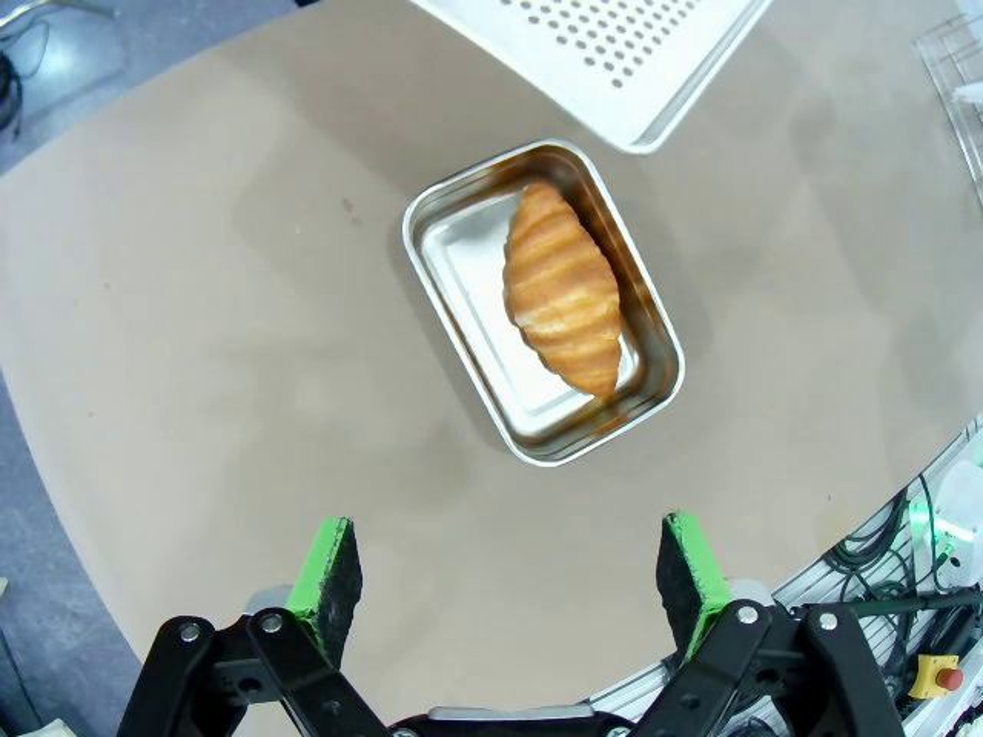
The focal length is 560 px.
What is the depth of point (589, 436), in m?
0.35
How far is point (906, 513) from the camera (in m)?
0.59
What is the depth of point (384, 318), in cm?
36.7
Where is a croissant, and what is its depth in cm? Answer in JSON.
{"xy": [561, 287], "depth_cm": 33.9}
